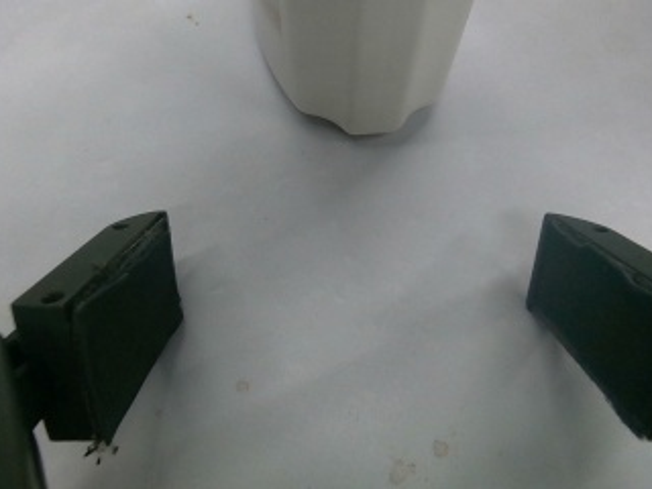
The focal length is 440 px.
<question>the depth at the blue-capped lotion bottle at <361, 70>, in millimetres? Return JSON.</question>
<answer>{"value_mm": 101}</answer>
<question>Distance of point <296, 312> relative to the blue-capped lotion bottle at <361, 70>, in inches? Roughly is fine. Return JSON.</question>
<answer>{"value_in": 2}</answer>
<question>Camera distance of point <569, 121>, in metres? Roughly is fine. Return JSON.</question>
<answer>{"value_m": 0.13}</answer>
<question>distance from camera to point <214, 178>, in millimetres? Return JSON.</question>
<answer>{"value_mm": 115}</answer>
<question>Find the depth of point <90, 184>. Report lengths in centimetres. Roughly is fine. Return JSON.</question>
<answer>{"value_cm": 11}</answer>
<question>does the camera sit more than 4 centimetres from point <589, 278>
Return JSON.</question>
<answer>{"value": true}</answer>
